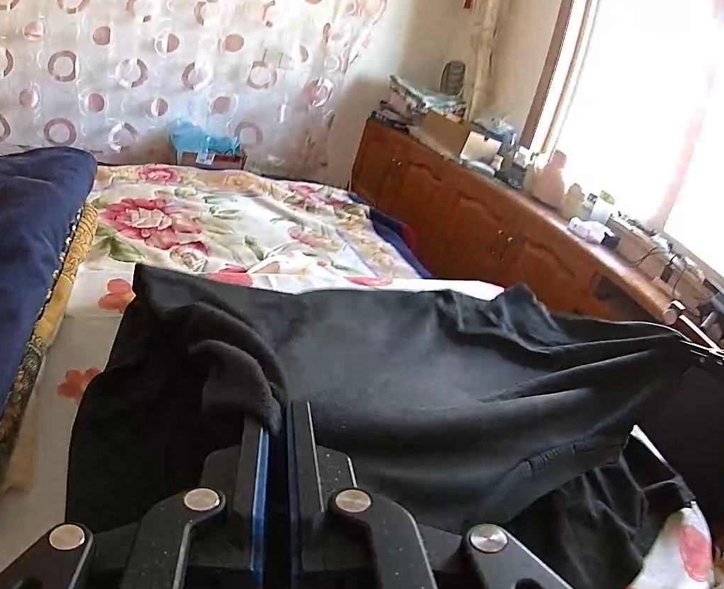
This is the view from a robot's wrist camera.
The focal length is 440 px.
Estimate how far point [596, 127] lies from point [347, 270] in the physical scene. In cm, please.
144.9 cm
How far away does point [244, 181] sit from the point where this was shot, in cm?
136.2 cm
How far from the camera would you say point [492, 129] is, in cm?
194.1 cm
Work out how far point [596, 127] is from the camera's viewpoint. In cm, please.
168.1 cm
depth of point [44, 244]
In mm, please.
212 mm
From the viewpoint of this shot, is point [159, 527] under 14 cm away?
yes
